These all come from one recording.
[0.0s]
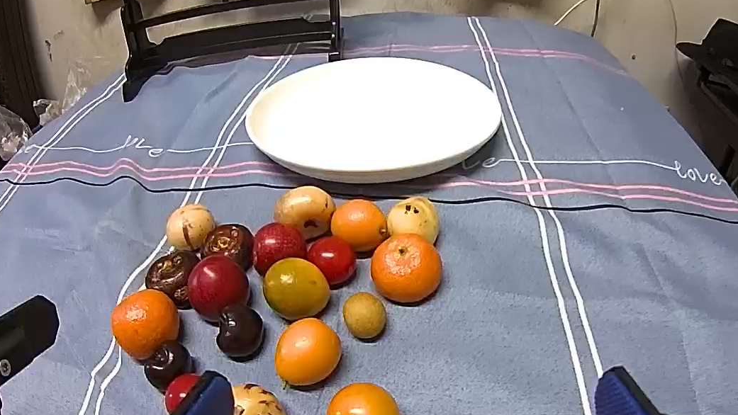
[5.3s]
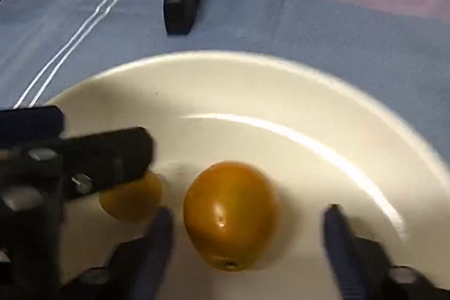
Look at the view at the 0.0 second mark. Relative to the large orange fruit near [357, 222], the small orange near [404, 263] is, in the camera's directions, 1.3 inches to the right, 1.1 inches down and 1.2 inches back.
